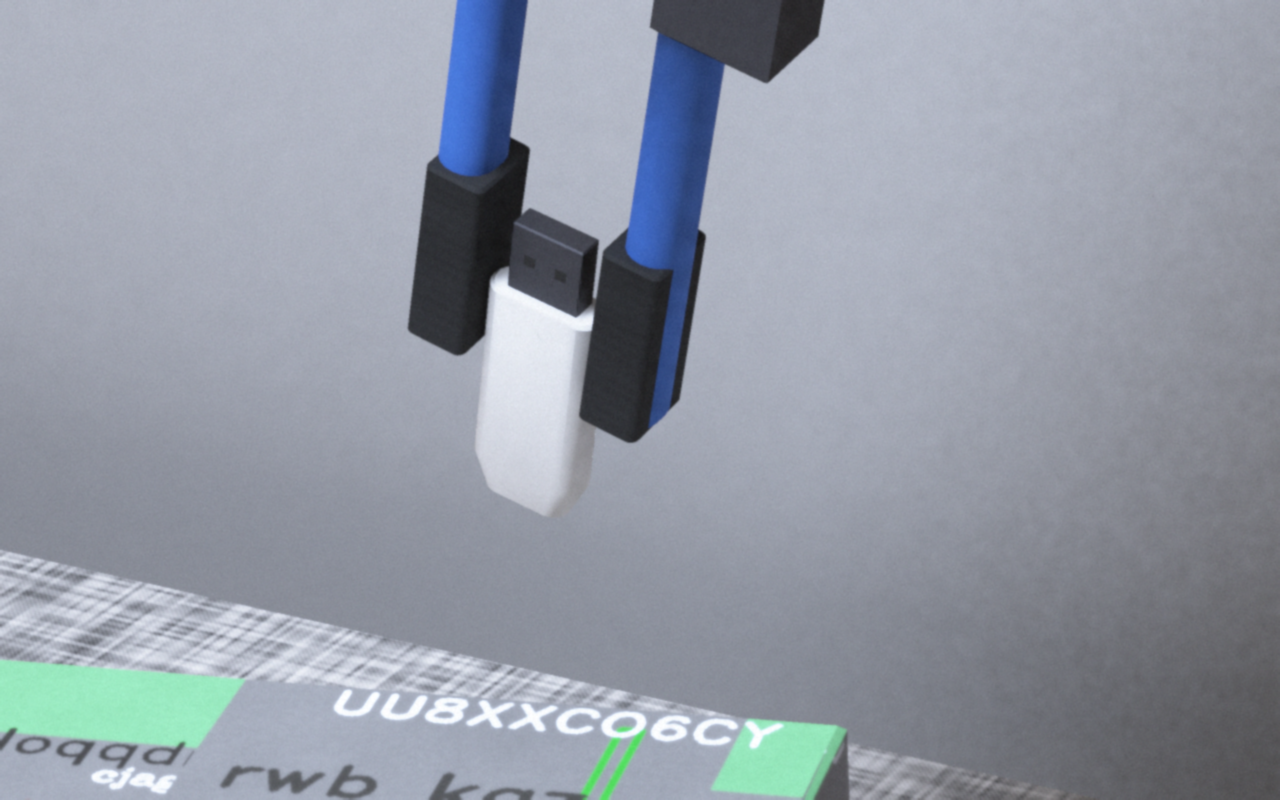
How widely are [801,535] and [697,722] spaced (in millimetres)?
506

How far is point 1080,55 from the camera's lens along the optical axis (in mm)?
1015

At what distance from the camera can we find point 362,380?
1.13 meters

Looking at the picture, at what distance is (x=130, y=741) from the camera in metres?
0.59

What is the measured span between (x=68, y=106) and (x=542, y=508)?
0.34 meters

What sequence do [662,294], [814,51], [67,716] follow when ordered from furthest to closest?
[814,51] > [662,294] > [67,716]

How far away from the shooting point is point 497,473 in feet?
2.72

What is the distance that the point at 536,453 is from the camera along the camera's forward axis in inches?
32.39

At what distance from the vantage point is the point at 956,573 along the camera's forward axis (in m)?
1.07

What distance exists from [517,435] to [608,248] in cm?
4.4

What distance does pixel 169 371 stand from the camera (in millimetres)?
1157

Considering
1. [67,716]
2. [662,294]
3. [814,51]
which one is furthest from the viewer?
[814,51]

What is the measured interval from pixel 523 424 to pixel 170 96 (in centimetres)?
32.4

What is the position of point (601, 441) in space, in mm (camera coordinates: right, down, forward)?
(-8, 8, 1105)

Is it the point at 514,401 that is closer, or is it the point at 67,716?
the point at 67,716

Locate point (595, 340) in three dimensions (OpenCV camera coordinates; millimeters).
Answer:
(-6, -8, 799)

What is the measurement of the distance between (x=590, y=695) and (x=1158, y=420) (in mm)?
119

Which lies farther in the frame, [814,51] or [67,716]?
[814,51]

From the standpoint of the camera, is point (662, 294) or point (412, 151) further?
point (412, 151)

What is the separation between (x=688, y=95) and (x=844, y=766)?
202mm

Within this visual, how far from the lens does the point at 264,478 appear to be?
1.16 m

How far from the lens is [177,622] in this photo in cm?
109.5

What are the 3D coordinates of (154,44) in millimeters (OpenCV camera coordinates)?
(-97, -71, 1126)
